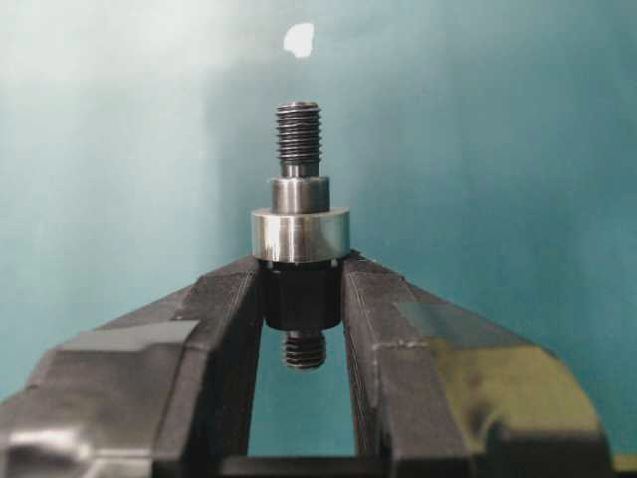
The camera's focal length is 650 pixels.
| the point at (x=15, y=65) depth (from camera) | 239 mm |
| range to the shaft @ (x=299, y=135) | 139 mm |
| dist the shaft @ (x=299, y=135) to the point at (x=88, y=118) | 126 mm |
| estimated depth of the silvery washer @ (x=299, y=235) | 138 mm |
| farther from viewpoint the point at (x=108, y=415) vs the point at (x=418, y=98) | The point at (x=418, y=98) |
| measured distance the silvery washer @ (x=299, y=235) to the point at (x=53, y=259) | 126 mm |
